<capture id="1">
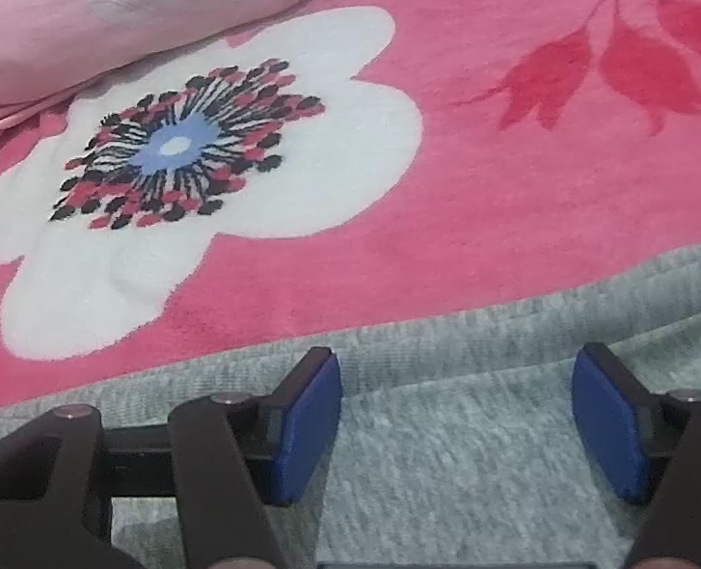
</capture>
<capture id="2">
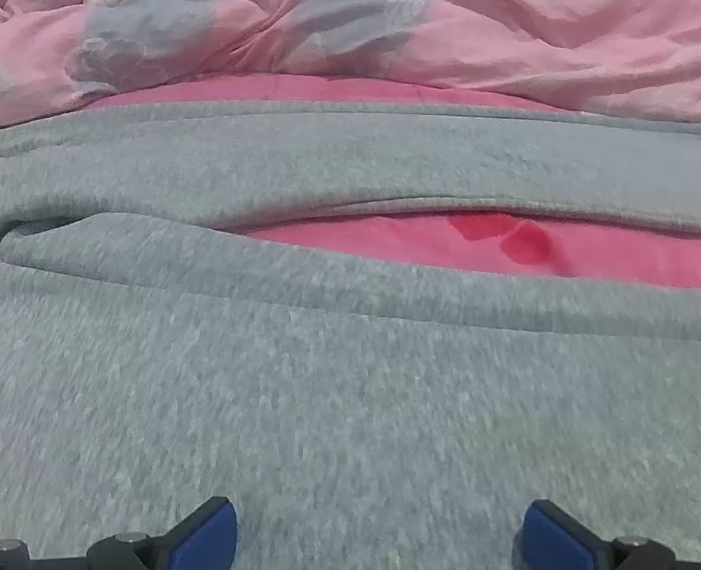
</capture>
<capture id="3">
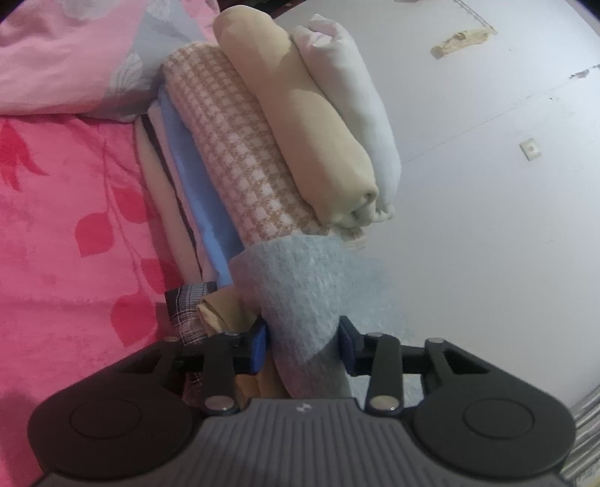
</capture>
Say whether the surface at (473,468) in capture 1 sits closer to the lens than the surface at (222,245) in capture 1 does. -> yes
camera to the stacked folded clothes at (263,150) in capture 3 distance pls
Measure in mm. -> The depth is 177 mm.
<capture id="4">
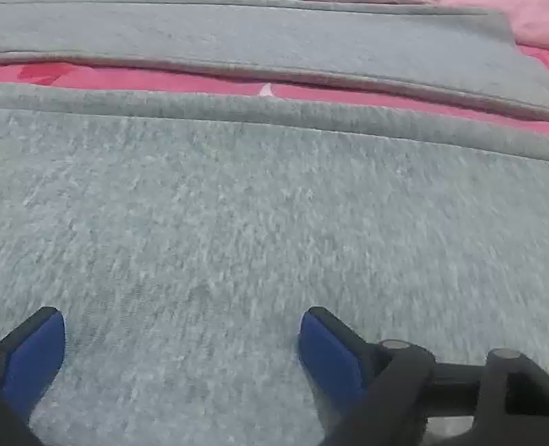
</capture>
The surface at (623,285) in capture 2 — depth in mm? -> It's about 245 mm away.
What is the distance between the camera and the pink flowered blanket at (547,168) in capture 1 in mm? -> Close to 230 mm.
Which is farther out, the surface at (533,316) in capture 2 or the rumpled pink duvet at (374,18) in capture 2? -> The rumpled pink duvet at (374,18) in capture 2 is farther.
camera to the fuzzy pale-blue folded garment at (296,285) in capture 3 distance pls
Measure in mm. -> Its depth is about 134 mm.
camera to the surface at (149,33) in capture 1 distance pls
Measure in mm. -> That's 382 mm.
